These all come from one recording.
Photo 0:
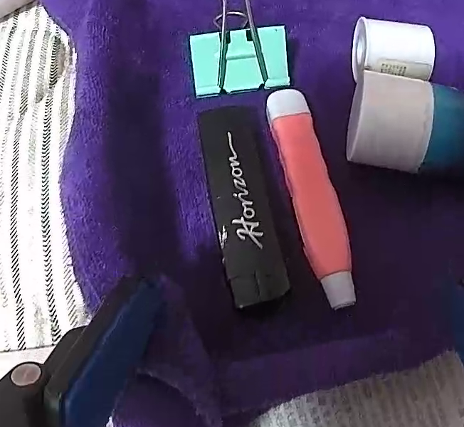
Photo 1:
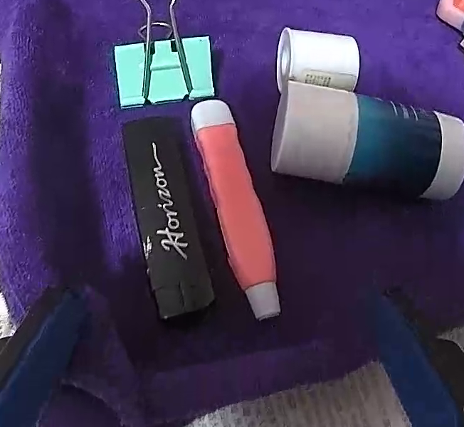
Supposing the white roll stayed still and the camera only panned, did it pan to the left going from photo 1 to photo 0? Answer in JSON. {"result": "yes"}
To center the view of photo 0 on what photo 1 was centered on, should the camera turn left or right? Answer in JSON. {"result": "right"}
